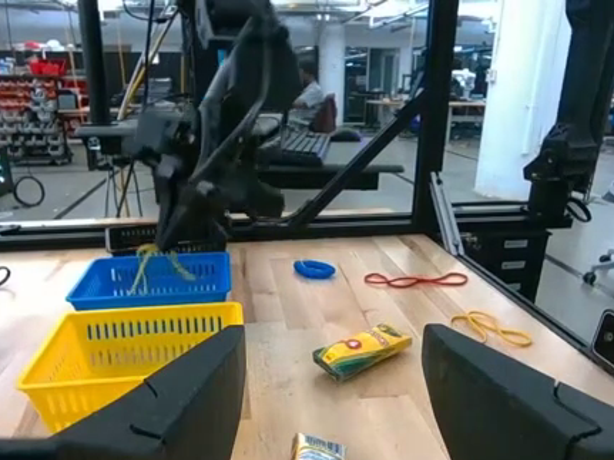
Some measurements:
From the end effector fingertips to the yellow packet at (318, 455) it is eight inches.
